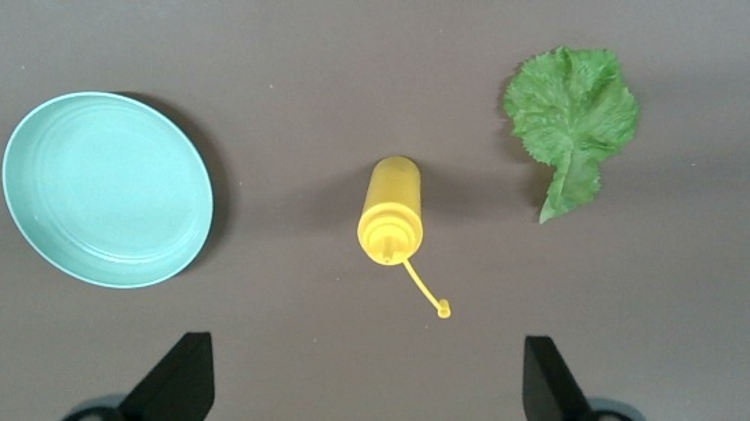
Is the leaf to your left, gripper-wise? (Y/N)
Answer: N.
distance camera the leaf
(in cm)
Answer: 48.4 cm.
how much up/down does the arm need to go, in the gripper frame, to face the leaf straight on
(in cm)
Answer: Up: 6.7 cm.
